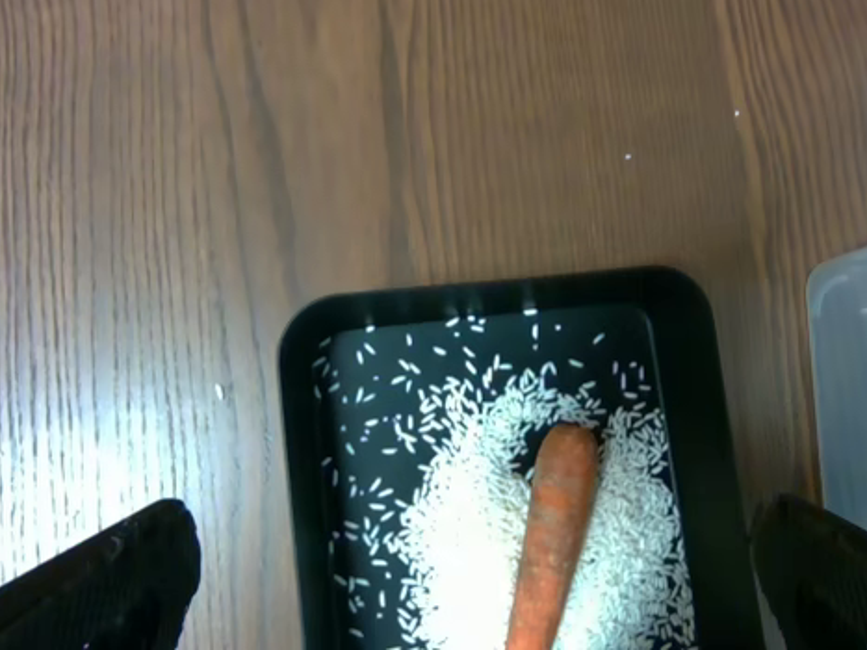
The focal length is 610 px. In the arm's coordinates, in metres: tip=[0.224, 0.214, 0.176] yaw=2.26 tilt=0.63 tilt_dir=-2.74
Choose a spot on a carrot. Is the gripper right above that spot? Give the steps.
Carrot: at (556, 528)
Spot straight below the gripper: (387, 447)
Gap right in the image ~ 0.070 m
Gap up in the image ~ -0.033 m
Image right, in the arm's axes = (cos(yaw), sin(yaw)) = (cos(2.26), sin(2.26)) = (-0.636, 0.772)
Image up, in the arm's axes = (-sin(yaw), cos(yaw)) = (-0.772, -0.636)
Move = gap right * image right + gap up * image up = 0.070 * (-0.636, 0.772) + (-0.033) * (-0.772, -0.636) = (-0.019, 0.075) m
Goal = tip + move = (0.224, 0.214) + (-0.019, 0.075) = (0.205, 0.289) m
Length of the move = sqrt((-0.019)**2 + 0.075**2) = 0.077 m
Lined up (within 0.02 m)? 0.077 >= 0.02, so no
